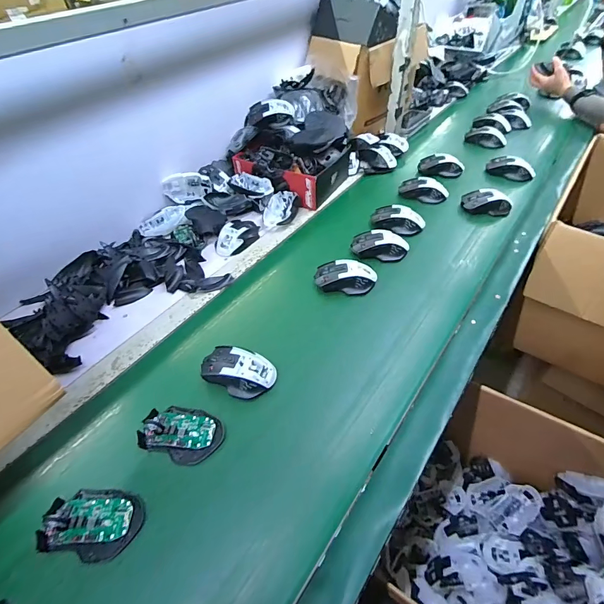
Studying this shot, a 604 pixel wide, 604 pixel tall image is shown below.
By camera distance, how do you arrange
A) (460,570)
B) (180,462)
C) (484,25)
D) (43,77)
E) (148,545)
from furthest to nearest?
1. (484,25)
2. (43,77)
3. (460,570)
4. (180,462)
5. (148,545)

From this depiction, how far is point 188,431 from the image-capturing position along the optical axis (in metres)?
0.498

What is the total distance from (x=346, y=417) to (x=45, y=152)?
0.805 m

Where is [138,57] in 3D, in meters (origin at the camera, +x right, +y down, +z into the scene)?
(-0.400, -0.597, 0.872)

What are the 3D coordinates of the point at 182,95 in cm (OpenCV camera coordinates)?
(-32.1, -55.6, 96.1)

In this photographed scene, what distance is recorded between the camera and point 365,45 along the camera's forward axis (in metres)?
0.887

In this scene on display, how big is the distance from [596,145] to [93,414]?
137.5 centimetres

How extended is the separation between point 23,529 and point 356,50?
1.127 m

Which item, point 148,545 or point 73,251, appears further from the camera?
point 73,251

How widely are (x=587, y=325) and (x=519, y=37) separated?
5.035 ft

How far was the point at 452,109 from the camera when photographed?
1274 mm

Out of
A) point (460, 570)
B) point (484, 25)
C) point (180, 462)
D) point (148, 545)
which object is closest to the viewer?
point (148, 545)

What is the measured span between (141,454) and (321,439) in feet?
0.835

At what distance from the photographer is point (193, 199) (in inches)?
33.91

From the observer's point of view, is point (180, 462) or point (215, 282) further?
point (215, 282)

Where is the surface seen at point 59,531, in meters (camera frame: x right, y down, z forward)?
(-0.285, 0.269, 0.419)

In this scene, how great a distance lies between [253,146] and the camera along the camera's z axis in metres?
0.895

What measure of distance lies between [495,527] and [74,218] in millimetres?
1150

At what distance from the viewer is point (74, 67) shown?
0.784 meters

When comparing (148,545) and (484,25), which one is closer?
(148,545)

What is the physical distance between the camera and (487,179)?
3.108 feet

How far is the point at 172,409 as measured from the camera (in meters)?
0.528

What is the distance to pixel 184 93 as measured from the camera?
0.962 metres
